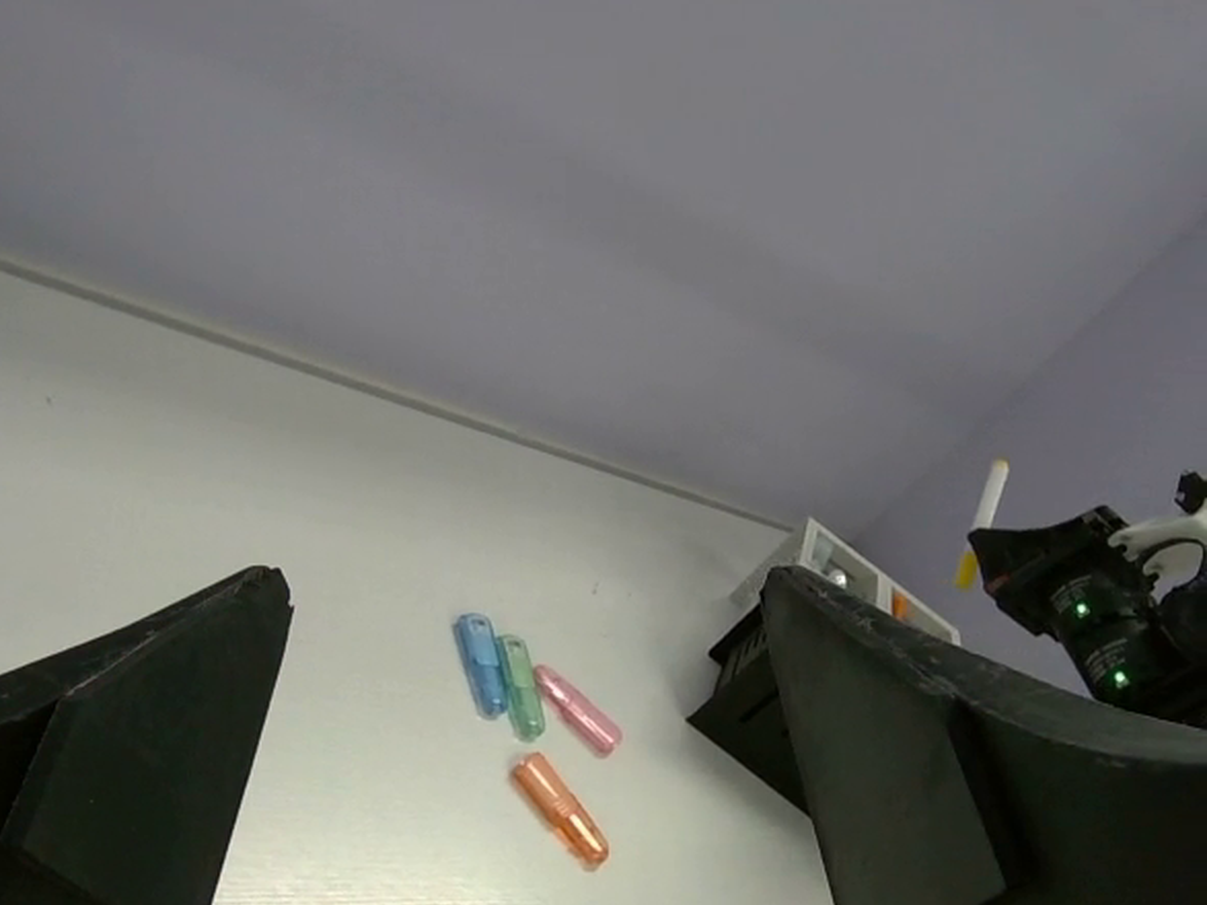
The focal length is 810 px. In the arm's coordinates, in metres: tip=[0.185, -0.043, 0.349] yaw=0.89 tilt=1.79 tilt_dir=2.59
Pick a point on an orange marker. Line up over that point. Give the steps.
Orange marker: pixel (541, 784)
Going straight down, the gripper lands: below the image
Offset right in the image ≈ 0.186 m
Offset up in the image ≈ 0.207 m
Image right, in the arm's axes = (cos(yaw), sin(yaw)) = (cos(0.89), sin(0.89)) = (0.629, 0.777)
Image up, in the arm's axes = (-sin(yaw), cos(yaw)) = (-0.777, 0.629)
Move = offset right · image right + offset up · image up = 0.186 · (0.629, 0.777) + 0.207 · (-0.777, 0.629) = (-0.044, 0.275) m
Target = tip + move = (0.185, -0.043) + (-0.044, 0.275) = (0.141, 0.232) m
Distance to move = √((-0.044)² + 0.275²) = 0.278 m
Already lined up (within 0.02 m)? 0.278 ≥ 0.02, so no
